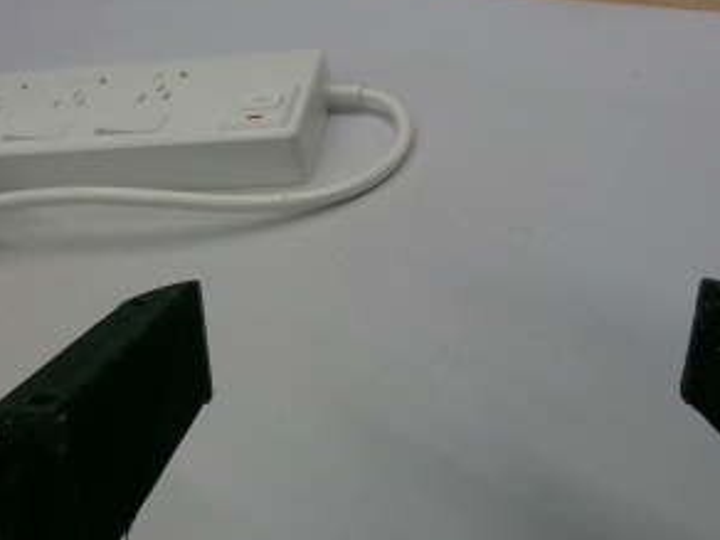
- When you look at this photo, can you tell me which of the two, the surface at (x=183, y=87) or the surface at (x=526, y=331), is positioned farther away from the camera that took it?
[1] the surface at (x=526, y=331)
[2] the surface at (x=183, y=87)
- 2
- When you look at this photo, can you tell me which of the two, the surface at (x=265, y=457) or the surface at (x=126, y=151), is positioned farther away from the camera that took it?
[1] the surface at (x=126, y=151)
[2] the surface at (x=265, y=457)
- 1
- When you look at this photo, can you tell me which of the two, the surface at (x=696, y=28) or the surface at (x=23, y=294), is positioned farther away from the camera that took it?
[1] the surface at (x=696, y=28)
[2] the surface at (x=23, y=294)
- 1
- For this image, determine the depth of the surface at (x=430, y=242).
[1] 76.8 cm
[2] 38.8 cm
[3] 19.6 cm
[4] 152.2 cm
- 3
